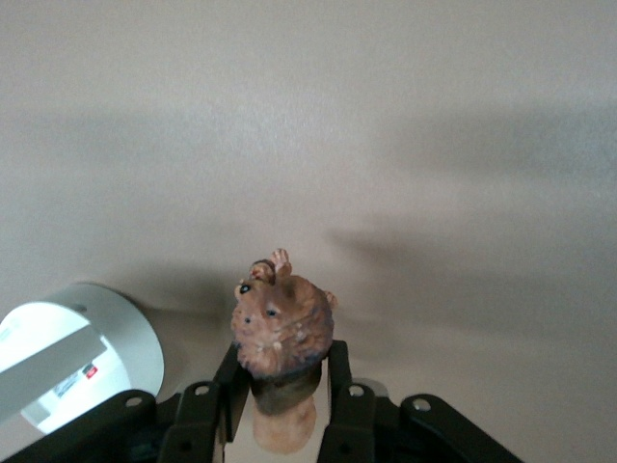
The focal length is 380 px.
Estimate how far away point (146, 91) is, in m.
0.234
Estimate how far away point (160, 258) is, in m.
0.263
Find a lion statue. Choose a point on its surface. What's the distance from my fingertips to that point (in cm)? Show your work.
Where the fingertips would meet: pixel (288, 377), depth ≈ 16.4 cm
Lion statue: pixel (281, 333), depth ≈ 11.5 cm
Ahead = object depth − fingertip depth = 11.5 − 16.4 = -4.9 cm
Right of the fingertips ≈ 0.1 cm
Down from the fingertips ≈ -3.2 cm
Distance = √(ahead² + right² + down²) = √((-4.9)² + 0.1² + (-3.2)²) = 5.9 cm
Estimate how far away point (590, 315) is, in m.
0.210
